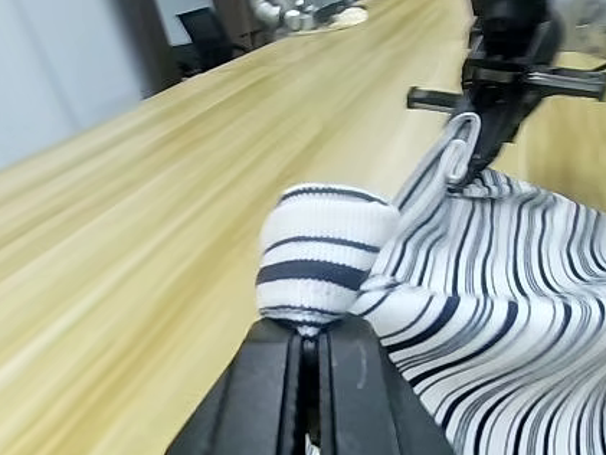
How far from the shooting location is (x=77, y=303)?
16.66 inches

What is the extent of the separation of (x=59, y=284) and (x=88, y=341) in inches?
4.98

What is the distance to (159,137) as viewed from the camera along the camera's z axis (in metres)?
0.91

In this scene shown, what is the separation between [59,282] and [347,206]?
1.517 feet

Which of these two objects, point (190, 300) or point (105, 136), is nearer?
point (190, 300)

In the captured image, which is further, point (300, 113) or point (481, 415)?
point (300, 113)

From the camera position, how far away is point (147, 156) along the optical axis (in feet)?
2.64

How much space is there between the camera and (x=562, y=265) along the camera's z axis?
10.45 inches

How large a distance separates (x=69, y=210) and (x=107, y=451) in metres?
0.46

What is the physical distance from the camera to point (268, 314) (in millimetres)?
87

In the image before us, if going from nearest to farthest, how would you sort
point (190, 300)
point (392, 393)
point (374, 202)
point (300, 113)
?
point (392, 393)
point (374, 202)
point (190, 300)
point (300, 113)

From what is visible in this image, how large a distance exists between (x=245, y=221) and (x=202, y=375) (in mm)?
241

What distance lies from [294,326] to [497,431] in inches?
6.53

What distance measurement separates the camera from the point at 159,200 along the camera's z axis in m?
0.61

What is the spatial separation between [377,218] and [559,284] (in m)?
0.21

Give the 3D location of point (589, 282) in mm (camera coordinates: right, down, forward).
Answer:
(171, 33, 251)

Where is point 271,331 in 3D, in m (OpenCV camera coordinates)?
(-0.006, 0.019, 0.079)

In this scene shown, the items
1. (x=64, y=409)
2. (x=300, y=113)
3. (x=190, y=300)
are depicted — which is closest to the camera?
(x=64, y=409)

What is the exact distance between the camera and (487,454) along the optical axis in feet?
0.61

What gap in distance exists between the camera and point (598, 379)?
21.2cm

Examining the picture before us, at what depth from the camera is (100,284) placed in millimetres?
447

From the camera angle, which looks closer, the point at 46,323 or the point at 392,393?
the point at 392,393

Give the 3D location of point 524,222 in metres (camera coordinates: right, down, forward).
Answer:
(0.153, -0.003, 0.297)
